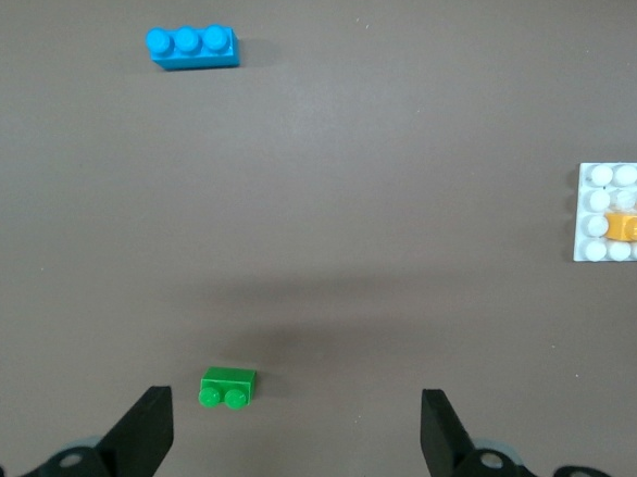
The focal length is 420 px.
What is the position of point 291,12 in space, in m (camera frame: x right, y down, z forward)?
(-0.032, -0.272, 0.505)

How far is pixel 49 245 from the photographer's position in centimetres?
54.3

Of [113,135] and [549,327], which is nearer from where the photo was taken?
[113,135]

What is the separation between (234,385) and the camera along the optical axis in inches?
20.82

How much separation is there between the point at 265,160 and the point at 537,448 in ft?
1.789

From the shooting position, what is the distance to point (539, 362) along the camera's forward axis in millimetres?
564

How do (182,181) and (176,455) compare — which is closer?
(182,181)

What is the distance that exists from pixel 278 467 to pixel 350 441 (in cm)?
10.7

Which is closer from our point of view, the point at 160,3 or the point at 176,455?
the point at 160,3

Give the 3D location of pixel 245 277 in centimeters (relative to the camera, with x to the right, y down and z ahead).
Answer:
(-9.5, 5.1, 54.8)

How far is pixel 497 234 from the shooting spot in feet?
1.774

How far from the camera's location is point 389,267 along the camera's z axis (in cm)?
54.6

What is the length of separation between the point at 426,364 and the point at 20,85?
2.050 ft

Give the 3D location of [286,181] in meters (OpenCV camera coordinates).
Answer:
(-0.040, -0.071, 0.532)

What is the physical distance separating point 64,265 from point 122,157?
6.36 inches

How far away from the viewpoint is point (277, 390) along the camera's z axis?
57.0 cm

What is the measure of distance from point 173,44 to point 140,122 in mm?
108

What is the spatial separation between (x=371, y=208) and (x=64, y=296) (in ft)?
1.363

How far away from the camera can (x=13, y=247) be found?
543 millimetres

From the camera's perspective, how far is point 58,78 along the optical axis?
20.27 inches

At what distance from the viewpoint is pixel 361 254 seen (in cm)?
54.4
